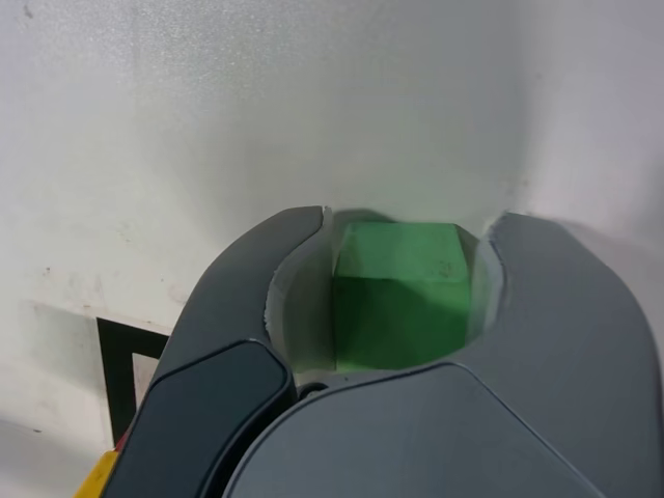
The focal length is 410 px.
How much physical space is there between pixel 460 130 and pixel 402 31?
3.6cm

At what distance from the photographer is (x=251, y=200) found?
15.7cm

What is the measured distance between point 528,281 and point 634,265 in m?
0.10

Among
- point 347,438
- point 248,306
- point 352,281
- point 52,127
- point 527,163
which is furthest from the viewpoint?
point 52,127

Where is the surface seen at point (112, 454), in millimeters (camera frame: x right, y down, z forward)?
(-98, 93, 181)

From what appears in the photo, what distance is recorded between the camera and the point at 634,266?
145 millimetres

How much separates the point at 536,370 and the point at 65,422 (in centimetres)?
28.4

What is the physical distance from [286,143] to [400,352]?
3.20 inches

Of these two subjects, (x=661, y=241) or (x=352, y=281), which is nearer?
(x=352, y=281)

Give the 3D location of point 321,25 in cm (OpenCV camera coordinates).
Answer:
(-0.2, -7.0, 12.5)

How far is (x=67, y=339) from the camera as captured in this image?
0.696ft

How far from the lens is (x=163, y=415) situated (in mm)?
64

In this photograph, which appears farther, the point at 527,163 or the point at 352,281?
the point at 527,163

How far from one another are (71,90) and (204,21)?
0.197ft

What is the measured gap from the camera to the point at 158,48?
0.14 metres

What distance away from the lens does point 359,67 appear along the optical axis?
5.09 inches

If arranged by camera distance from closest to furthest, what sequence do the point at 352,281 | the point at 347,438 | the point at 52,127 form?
the point at 347,438 < the point at 352,281 < the point at 52,127

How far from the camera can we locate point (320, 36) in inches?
5.00

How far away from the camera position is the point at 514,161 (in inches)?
5.31

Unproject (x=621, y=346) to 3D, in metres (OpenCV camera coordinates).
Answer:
(0.046, 0.015, 0.063)

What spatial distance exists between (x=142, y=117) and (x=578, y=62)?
0.15 meters

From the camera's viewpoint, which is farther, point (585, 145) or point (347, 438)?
point (585, 145)

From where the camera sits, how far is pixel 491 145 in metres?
0.13
